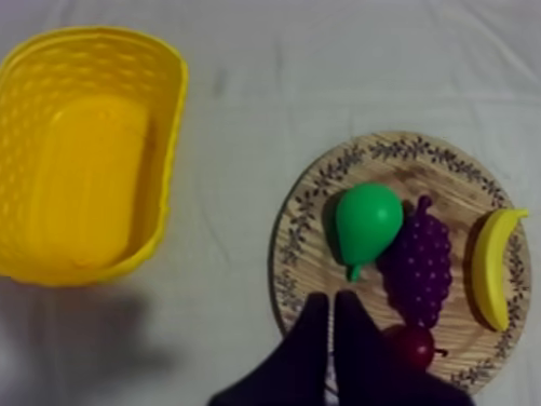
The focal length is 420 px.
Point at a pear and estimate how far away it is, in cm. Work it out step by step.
Position in the image: (367, 221)
Edge pixels: (338, 248), (393, 191)
Span in the image = √((393 − 338)² + (248 − 191)²) = 79 px
Real span ≈ 7.9 cm
Depth = focal length × real span / span in the image = 420 × 7.9 / 79 = 42.0 cm
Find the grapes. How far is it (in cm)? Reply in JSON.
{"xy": [420, 265], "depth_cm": 41.0}
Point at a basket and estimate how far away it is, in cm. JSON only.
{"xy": [66, 151], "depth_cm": 38.8}
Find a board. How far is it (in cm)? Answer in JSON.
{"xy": [293, 238], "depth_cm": 42.4}
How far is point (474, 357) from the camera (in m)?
0.44
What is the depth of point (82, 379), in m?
0.34
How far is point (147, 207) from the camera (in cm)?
39.3
